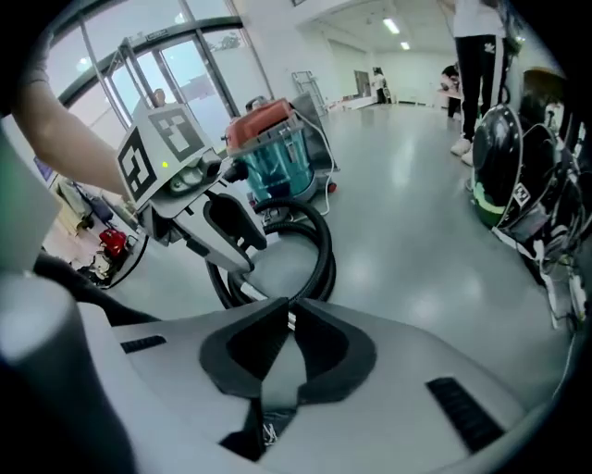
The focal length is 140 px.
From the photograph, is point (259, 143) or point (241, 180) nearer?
point (259, 143)

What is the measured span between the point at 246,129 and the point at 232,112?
2582 millimetres

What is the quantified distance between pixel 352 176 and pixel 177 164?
0.785 m

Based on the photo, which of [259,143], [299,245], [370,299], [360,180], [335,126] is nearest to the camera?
[370,299]

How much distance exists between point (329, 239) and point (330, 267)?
8.3cm

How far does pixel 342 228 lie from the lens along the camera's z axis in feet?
1.658

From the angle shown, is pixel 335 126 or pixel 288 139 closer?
pixel 288 139

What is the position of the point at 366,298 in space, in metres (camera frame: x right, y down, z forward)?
(0.201, 0.178, 0.330)

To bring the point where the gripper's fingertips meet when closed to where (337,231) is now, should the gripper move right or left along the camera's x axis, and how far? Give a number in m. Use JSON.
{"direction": "right", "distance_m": 0.173}

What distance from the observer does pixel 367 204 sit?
54.3 cm

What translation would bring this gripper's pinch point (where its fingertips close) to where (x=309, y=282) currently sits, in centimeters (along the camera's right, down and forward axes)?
(5.2, 8.0, 25.0)

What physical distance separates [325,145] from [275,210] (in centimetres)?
38.4

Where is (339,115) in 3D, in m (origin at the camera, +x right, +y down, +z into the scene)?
(0.956, -2.353, 2.237)

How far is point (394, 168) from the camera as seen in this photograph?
64.7cm

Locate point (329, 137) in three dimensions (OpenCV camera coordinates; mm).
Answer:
(399, -1011, 1294)

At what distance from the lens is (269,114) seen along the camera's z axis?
38.0cm

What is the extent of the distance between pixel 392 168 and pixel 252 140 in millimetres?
740

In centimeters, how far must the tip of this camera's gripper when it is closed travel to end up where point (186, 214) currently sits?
12.0

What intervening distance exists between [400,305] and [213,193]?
46.6 centimetres

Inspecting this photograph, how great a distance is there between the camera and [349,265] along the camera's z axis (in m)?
0.409

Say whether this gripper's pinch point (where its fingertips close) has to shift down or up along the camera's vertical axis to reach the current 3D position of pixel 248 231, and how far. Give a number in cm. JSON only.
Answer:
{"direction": "up", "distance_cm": 5.4}

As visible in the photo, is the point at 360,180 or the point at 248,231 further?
the point at 360,180

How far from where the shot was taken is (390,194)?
53.2cm

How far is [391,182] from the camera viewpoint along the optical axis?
578mm

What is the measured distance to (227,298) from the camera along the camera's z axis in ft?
1.267

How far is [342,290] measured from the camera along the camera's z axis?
0.367m

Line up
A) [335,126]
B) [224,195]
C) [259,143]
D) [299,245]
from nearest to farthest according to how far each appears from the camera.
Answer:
[224,195], [259,143], [299,245], [335,126]
